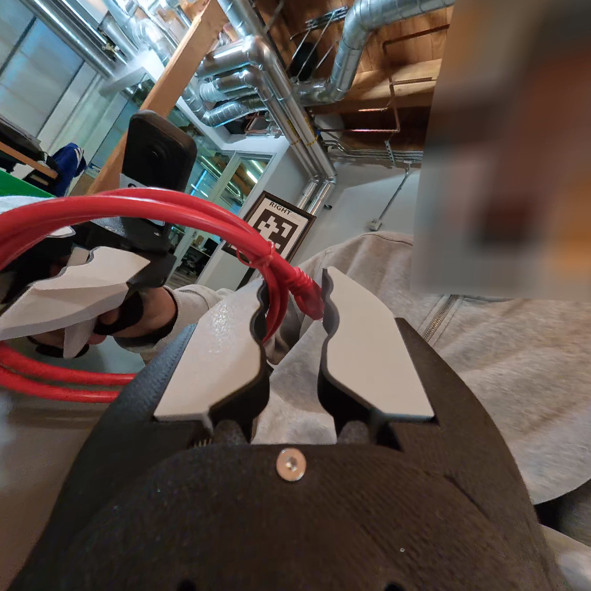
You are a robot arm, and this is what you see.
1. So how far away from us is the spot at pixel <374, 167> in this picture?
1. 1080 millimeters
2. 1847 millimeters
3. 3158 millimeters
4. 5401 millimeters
3. 3158 millimeters
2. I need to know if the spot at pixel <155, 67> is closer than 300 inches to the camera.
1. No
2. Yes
2. Yes
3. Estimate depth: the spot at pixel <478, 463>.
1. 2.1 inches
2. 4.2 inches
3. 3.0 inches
1. 2.1 inches
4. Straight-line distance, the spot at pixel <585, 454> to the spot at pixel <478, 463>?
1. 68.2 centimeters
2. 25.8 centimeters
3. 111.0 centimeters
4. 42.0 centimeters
2. 25.8 centimeters
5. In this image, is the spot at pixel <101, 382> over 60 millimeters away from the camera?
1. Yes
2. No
1. Yes
